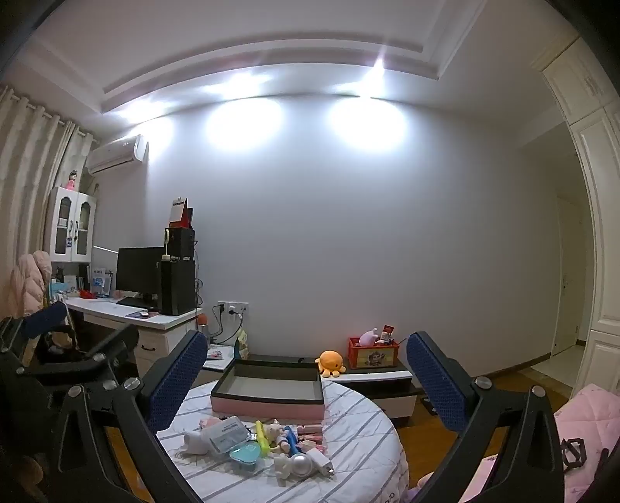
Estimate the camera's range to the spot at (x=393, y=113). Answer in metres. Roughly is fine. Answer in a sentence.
Seen from the camera, the spot at (x=393, y=113) lies at a depth of 1.7 meters.
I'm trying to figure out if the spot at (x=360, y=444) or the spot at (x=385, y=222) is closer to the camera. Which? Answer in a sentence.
Of the spot at (x=360, y=444) and the spot at (x=385, y=222), the camera is closer to the spot at (x=360, y=444).
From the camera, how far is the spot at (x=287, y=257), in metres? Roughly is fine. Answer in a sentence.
From where the picture was taken, the spot at (x=287, y=257) is about 1.7 meters away.
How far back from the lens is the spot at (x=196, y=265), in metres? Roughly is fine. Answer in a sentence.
The picture puts the spot at (x=196, y=265) at a depth of 1.7 meters.
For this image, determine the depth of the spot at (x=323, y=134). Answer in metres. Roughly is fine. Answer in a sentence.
The distance from the camera to the spot at (x=323, y=134) comes out to 1.7 meters.
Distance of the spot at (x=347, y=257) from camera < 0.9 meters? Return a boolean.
False
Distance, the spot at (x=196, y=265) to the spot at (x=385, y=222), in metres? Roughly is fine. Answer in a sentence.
The spot at (x=196, y=265) and the spot at (x=385, y=222) are 1.5 meters apart.
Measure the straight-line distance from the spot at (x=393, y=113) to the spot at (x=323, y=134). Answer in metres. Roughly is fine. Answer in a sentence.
Between the spot at (x=393, y=113) and the spot at (x=323, y=134), the distance is 0.7 meters.
